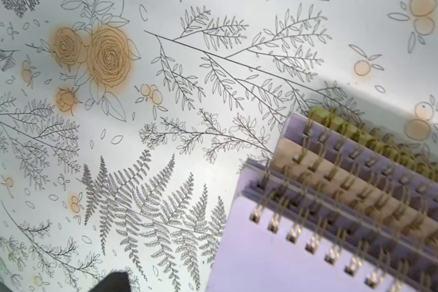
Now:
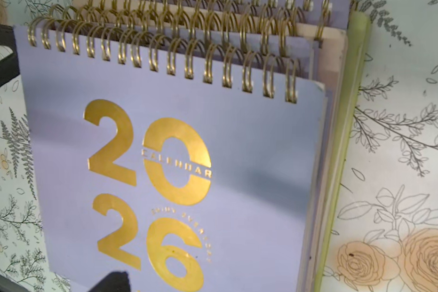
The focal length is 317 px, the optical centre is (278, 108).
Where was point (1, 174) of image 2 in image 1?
[66, 215]
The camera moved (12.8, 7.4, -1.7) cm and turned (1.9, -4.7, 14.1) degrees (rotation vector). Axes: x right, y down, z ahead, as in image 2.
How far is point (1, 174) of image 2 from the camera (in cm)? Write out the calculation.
Same point in image 1: (66, 215)
Lens distortion: small, but non-square pixels can throw off triangulation
Depth ≈ 29.4 cm
